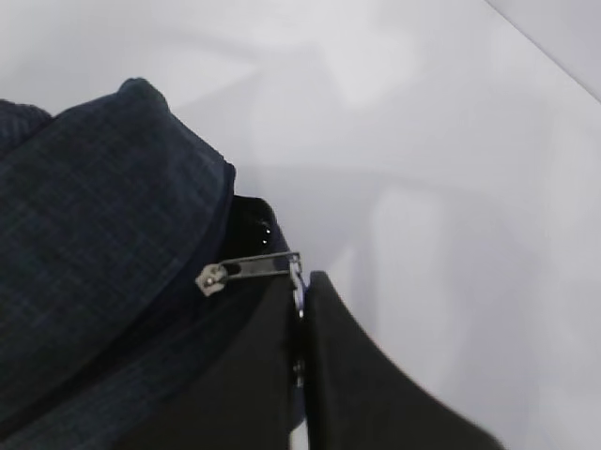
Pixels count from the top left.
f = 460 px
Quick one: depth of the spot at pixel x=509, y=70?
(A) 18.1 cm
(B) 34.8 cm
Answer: B
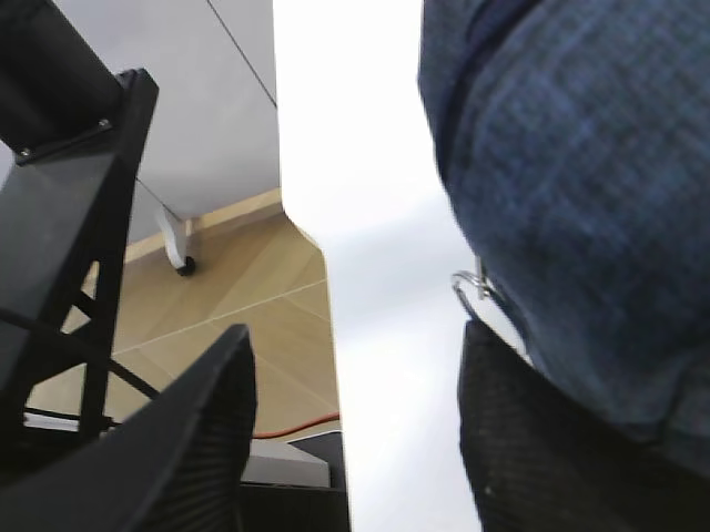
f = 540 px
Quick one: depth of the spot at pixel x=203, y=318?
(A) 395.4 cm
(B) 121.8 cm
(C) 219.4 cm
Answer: B
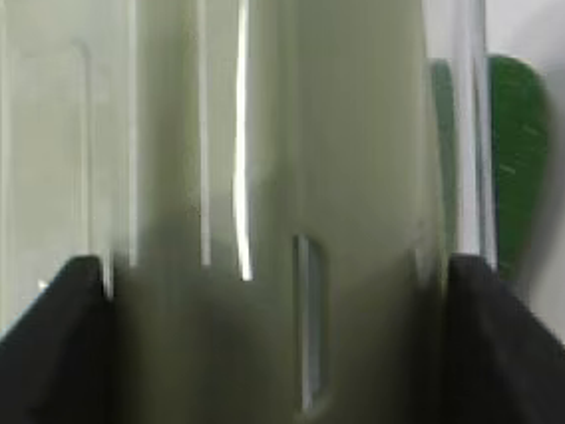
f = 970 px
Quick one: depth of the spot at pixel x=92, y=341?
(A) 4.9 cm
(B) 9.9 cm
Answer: B
